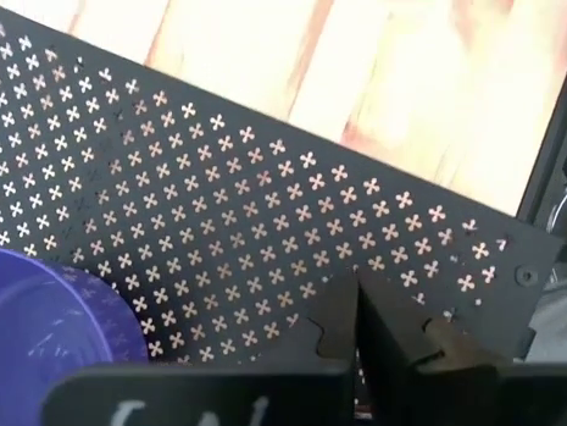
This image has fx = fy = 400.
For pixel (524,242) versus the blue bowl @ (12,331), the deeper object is the blue bowl @ (12,331).
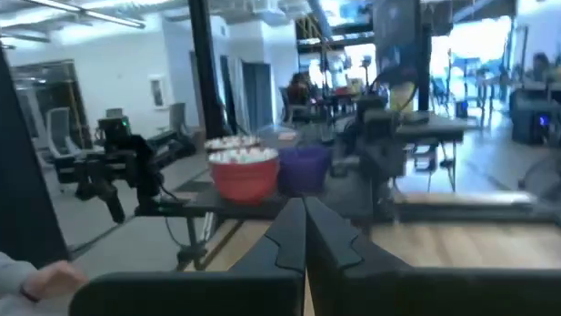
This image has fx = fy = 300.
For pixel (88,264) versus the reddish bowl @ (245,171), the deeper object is pixel (88,264).
